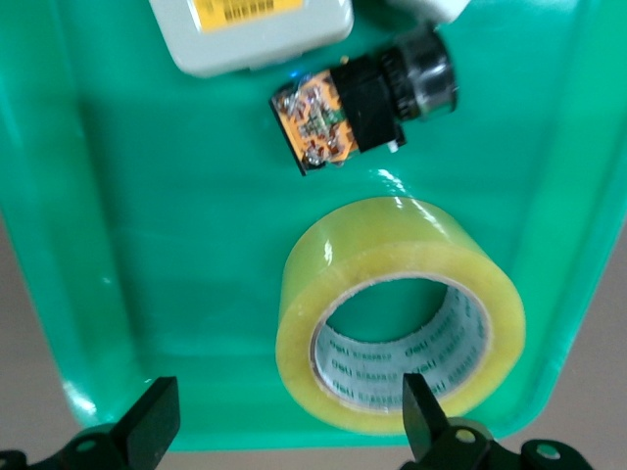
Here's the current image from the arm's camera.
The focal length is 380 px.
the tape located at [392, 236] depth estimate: 15.4 centimeters.
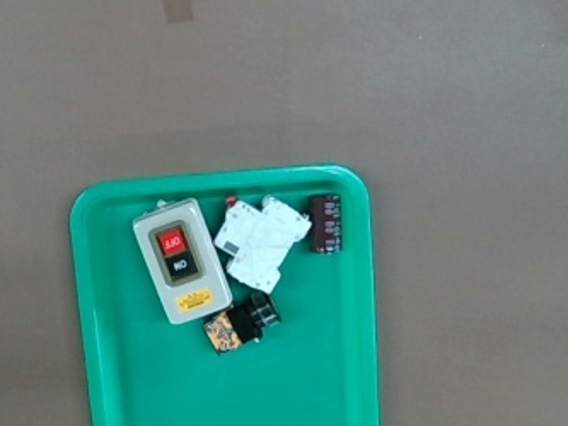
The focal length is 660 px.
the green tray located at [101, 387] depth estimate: 58.4 centimeters.
